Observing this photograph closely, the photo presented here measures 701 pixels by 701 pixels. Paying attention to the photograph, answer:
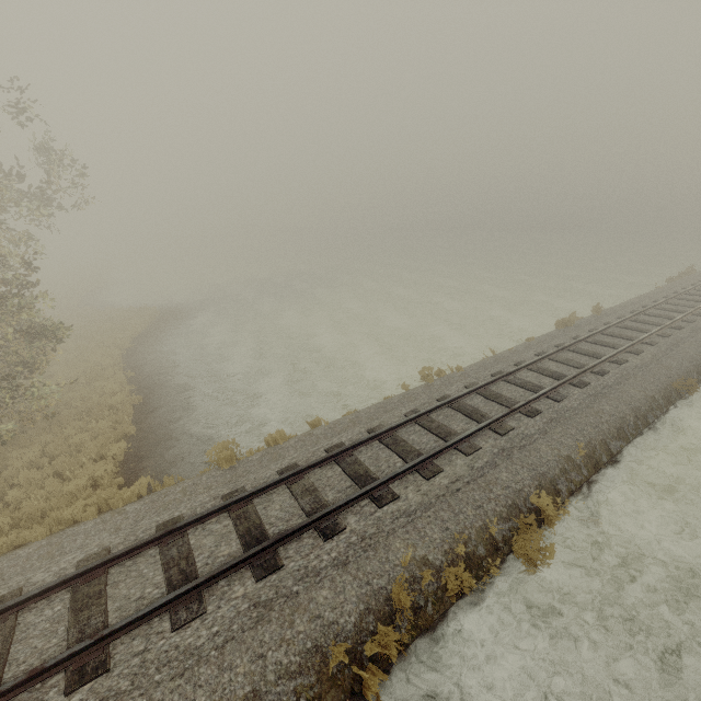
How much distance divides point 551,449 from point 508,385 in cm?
332

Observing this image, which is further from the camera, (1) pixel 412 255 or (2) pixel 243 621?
(1) pixel 412 255

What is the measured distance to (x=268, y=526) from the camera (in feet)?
24.5

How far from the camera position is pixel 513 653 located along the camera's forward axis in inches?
234

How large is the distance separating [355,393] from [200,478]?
6974 mm

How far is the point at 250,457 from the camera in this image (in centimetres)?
988

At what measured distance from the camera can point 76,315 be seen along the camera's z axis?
26859mm

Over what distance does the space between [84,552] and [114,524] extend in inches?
32.9

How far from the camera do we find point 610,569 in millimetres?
7258

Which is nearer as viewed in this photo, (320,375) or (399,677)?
(399,677)

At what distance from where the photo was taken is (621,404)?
36.2 feet

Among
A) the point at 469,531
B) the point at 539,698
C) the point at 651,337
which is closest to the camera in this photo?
the point at 539,698

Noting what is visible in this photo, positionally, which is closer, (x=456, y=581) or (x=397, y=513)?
(x=456, y=581)

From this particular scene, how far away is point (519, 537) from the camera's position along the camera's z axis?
7.39 metres

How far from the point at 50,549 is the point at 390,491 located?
24.3 feet

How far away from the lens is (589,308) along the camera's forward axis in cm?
2362

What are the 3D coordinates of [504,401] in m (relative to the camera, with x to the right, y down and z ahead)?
(4.93, 1.63, 11.23)

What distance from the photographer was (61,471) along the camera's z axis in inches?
405

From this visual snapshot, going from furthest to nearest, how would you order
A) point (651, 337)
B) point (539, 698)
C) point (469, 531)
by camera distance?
point (651, 337) > point (469, 531) > point (539, 698)

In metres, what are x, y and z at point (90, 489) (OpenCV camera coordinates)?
(-6.99, 3.72, 9.41)

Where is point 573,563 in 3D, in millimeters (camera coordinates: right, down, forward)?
(4702, 4494, 7395)
